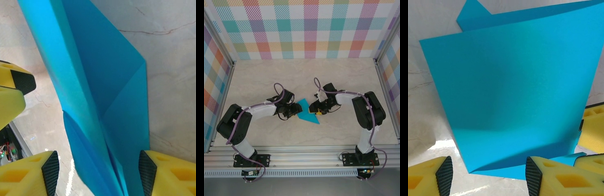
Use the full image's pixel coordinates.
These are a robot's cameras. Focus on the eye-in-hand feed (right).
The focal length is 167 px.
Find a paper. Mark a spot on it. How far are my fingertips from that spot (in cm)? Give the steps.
Where the fingertips would meet: at (488, 165), depth ≈ 9.3 cm
Paper: at (519, 84), depth ≈ 10.2 cm
Ahead = object depth − fingertip depth = 10.2 − 9.3 = 0.9 cm
Right of the fingertips ≈ 1.9 cm
Down from the fingertips ≈ -4.6 cm
Straight-line distance = √(ahead² + right² + down²) = √(0.9² + 1.9² + (-4.6)²) = 5.1 cm
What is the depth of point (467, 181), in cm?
12.7
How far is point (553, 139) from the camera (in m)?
0.131
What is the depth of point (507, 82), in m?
0.099
